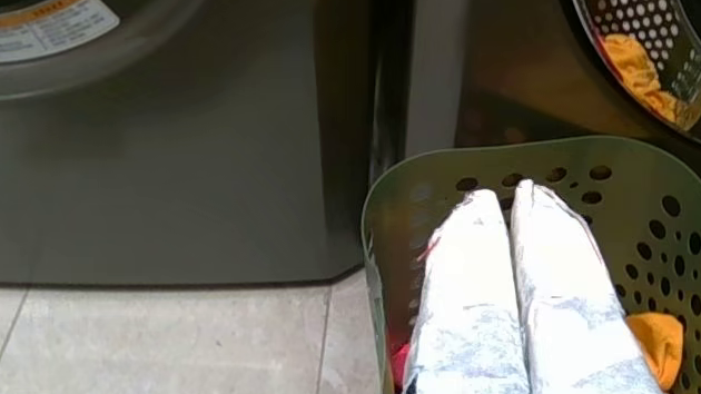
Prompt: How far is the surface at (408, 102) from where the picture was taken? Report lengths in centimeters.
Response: Estimated at 62.9 centimeters.

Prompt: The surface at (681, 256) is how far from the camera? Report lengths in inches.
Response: Depth: 22.5 inches.

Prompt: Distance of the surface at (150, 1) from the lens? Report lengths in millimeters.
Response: 585 millimeters or so.

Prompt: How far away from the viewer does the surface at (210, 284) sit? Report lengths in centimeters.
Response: Depth: 86.0 centimeters.

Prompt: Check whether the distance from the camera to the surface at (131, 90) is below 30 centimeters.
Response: no

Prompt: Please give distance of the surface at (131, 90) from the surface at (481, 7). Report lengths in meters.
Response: Around 0.294 meters, point to point.

